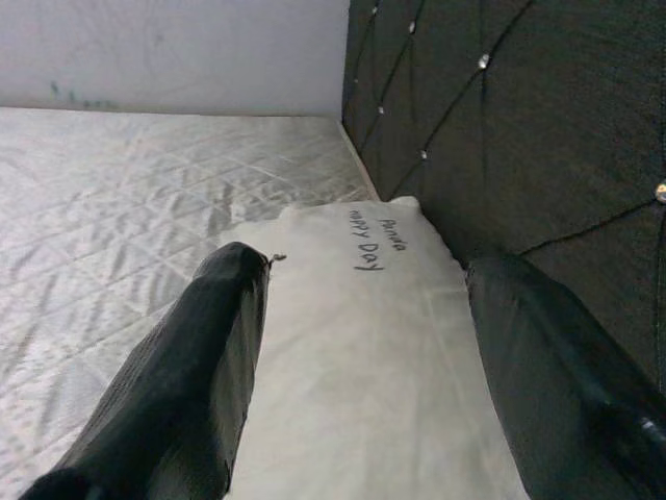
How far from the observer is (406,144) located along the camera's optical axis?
804mm

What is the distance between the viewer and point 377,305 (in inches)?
17.39

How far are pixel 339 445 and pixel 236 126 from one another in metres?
1.098

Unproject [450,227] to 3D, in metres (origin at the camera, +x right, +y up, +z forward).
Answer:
(0.176, 0.028, 0.641)

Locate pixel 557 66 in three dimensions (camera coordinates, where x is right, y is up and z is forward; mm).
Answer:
(218, 175, 412)

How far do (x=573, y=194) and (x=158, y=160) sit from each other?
92.7cm

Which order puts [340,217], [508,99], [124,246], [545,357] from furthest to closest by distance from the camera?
[124,246] > [340,217] > [508,99] > [545,357]

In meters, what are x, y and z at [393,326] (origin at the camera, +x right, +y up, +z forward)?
(0.061, -0.081, 0.427)

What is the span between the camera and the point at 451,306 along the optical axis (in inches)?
17.91

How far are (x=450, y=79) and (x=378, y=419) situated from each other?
49.2 cm

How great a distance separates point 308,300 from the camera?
43.5 cm

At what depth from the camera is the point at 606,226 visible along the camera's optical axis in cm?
35.8

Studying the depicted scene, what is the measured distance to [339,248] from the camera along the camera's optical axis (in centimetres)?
51.9

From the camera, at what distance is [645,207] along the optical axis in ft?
1.055

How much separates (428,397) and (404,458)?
0.057 metres

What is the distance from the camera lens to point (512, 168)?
487mm

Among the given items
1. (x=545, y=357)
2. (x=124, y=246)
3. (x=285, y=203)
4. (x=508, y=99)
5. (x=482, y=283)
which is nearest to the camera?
(x=545, y=357)

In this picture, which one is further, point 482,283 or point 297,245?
point 297,245

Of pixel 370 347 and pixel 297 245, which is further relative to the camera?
pixel 297 245

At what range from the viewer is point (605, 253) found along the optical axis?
359mm

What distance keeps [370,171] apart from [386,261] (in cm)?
56.3

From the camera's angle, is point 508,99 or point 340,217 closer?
point 508,99

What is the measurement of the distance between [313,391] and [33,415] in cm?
36.3
